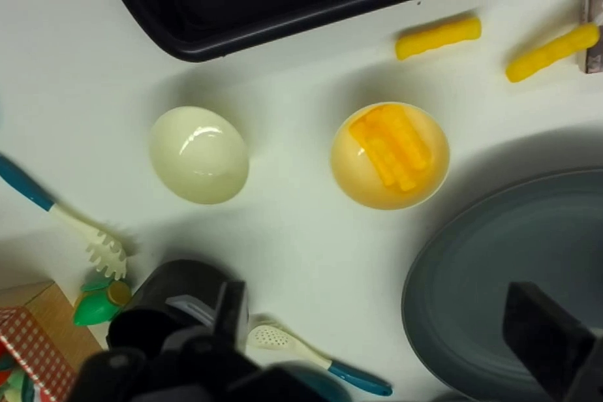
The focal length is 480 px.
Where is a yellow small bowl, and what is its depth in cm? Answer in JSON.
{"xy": [347, 179], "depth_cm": 35.5}
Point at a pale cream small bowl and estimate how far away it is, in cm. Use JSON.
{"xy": [200, 160], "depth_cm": 40.5}
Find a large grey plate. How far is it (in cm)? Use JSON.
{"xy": [481, 261], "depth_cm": 39.6}
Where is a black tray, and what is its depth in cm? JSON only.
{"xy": [252, 32], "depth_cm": 30.8}
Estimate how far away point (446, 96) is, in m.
0.33
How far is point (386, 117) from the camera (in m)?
0.33
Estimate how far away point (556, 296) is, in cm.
39.8
